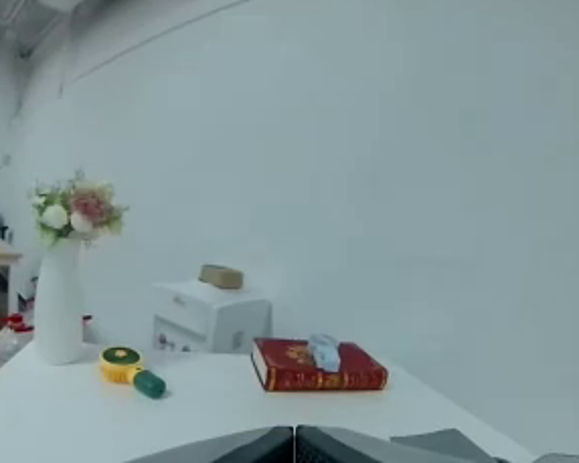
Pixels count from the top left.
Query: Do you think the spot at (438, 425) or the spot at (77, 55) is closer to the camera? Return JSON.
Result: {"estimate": "spot at (438, 425)"}
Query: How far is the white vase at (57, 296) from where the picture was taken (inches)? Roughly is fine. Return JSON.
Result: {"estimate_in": 19}
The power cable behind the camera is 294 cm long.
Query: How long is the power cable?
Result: 294 cm
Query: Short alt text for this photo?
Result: Robot gripper facing a tabletop with assorted objects
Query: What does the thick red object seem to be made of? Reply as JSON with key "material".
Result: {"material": "paper and hard cover"}
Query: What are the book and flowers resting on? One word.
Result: Table
